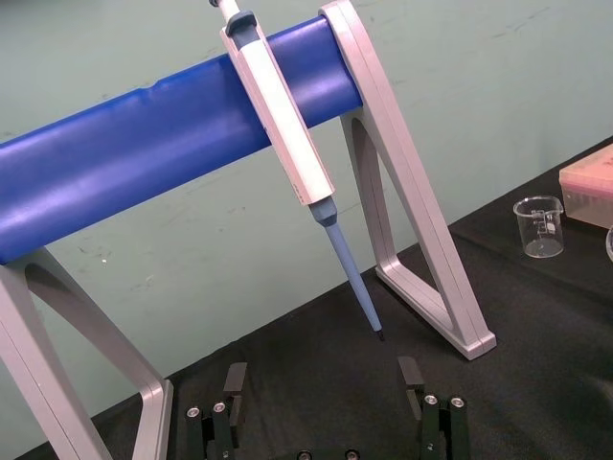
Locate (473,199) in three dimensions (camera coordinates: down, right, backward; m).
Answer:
(-0.066, 0.355, -0.822)

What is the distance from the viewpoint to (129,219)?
61.4cm

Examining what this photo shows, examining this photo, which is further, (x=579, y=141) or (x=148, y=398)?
(x=579, y=141)

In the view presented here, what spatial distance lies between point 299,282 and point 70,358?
42.5 cm

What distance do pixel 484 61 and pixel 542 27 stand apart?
0.475 ft

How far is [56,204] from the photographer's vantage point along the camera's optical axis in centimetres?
22.4

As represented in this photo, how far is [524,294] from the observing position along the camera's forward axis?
0.305 meters

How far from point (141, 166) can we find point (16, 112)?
462mm

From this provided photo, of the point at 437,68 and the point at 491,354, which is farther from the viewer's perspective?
the point at 437,68

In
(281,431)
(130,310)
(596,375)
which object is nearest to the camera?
(596,375)

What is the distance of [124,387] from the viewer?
699 millimetres

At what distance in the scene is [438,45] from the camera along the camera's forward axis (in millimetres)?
687

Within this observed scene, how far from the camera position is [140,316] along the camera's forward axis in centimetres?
66.8

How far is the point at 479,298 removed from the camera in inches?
12.55

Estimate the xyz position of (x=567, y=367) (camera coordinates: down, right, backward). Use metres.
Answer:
(0.088, 0.165, -0.241)

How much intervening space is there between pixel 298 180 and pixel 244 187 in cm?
46.4

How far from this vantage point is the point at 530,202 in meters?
0.337

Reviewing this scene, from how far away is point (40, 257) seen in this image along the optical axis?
0.925 ft

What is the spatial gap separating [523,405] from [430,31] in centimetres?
64.8

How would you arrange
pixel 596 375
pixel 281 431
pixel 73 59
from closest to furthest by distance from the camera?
pixel 596 375, pixel 281 431, pixel 73 59

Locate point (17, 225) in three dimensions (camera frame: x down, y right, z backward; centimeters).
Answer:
(-0.3, -17.3, -22.2)

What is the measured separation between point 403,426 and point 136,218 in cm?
52.5

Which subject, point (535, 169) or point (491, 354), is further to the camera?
point (535, 169)
